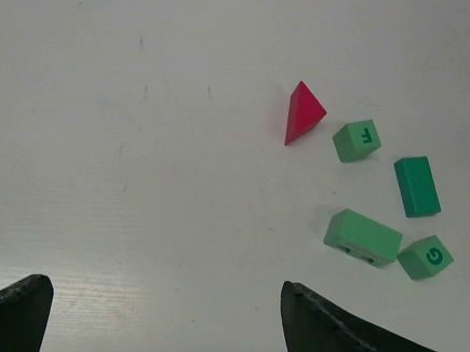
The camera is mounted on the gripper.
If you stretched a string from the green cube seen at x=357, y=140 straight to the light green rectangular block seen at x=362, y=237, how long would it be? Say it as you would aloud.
nine centimetres
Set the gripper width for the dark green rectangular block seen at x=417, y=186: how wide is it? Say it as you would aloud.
three centimetres
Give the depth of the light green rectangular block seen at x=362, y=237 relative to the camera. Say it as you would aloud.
thirty-eight centimetres
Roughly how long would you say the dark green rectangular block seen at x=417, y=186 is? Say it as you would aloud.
six centimetres
